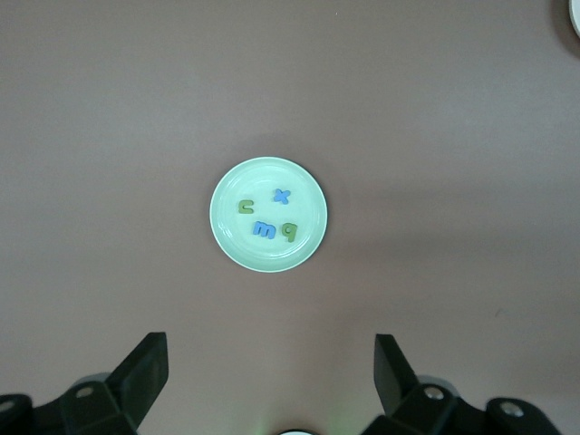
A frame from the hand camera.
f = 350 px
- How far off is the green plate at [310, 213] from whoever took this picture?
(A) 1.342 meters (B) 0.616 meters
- (B)
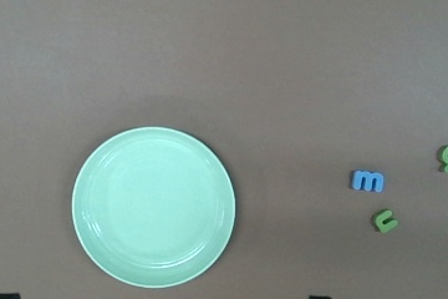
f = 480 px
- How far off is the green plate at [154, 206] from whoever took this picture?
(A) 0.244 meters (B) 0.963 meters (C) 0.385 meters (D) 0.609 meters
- (D)
